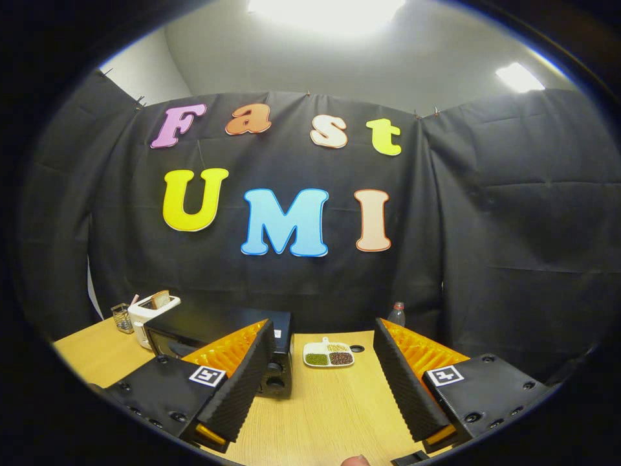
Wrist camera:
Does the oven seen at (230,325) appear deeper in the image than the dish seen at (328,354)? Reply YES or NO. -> NO
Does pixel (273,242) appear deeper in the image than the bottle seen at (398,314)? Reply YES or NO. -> YES
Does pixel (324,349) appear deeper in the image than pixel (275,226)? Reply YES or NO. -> NO
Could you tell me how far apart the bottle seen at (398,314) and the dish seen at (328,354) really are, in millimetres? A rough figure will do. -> 259 mm
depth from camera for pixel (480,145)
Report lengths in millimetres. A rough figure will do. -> 609 mm
